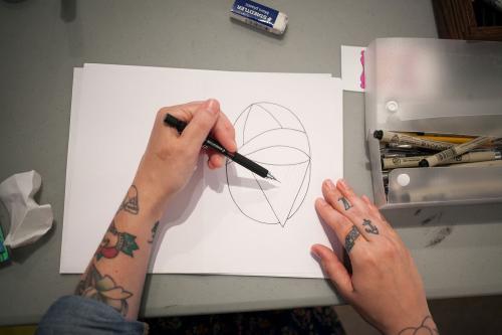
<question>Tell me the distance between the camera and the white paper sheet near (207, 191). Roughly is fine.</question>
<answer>38cm.</answer>
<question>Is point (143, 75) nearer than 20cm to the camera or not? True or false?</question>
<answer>False.</answer>
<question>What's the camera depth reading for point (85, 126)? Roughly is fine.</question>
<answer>39cm.</answer>
